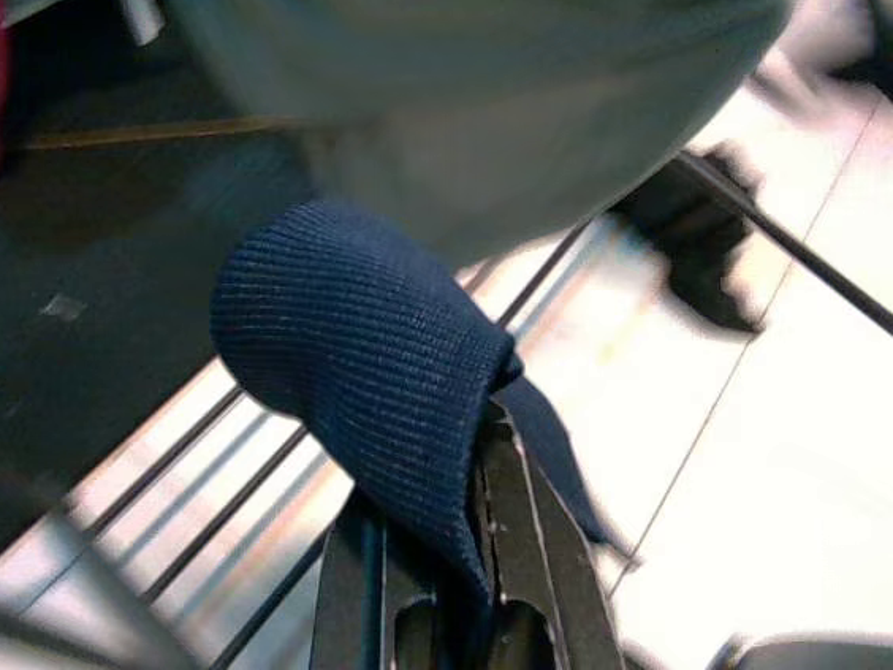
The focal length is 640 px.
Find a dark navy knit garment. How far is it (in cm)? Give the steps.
Pixel: (342, 325)
Endpoints: (351, 474), (487, 320)
Size in the image = sqrt((487 - 351)^2 + (474 - 320)^2) = 205 px
Physical size ≈ 2.4 cm
Depth = focal length * physical size / size in the image = 640 * 2.4 / 205 = 7.5 cm
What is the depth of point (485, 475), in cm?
7.8
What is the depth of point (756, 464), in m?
0.89
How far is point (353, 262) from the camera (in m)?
0.08
